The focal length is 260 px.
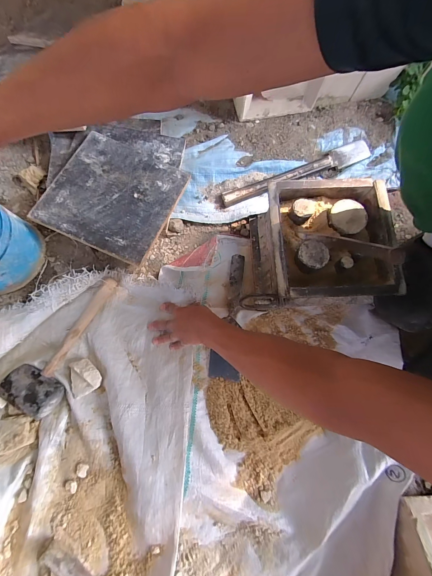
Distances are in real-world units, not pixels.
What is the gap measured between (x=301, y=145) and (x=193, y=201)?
1.053 ft

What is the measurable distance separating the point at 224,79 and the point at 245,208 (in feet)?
1.352

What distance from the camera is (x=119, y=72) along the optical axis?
0.704 ft

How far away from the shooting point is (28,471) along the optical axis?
1.630 feet

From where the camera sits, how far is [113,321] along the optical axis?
56.8 cm

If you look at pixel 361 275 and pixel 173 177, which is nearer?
pixel 361 275

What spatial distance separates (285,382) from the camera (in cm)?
27.1

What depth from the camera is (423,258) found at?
0.504 metres

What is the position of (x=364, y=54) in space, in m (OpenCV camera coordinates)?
(0.105, -0.166, 0.174)

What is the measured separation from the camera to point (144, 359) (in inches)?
21.63

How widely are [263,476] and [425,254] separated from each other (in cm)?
53.5

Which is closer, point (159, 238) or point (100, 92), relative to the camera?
point (100, 92)

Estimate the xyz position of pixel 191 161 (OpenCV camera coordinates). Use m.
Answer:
(-0.060, -0.316, 0.626)

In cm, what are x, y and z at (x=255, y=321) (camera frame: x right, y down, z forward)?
(8.7, 7.1, 57.6)

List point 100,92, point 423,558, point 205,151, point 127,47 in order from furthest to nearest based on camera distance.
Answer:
point 205,151, point 423,558, point 100,92, point 127,47

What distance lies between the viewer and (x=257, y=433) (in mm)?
502

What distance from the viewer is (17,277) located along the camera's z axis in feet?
1.748

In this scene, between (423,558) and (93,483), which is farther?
(93,483)

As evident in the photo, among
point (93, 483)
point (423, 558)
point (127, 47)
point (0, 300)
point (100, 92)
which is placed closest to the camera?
point (127, 47)

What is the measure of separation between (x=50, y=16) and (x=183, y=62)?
0.861 meters

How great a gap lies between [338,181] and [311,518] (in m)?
0.632

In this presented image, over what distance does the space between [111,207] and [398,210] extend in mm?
691

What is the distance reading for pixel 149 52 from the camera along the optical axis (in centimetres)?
20.3
